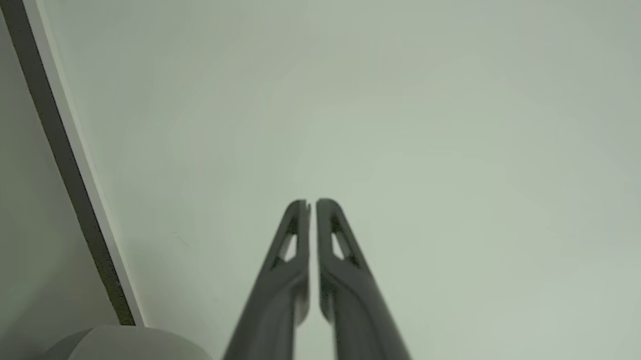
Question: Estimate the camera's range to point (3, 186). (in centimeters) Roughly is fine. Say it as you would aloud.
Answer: fifty-eight centimetres

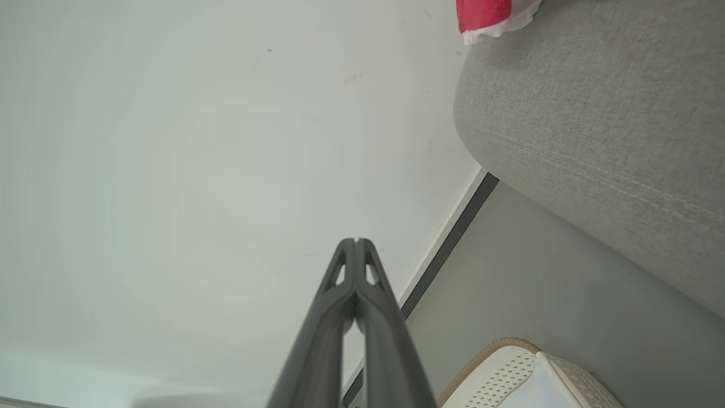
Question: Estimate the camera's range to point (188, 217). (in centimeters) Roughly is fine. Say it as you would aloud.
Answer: sixty-six centimetres

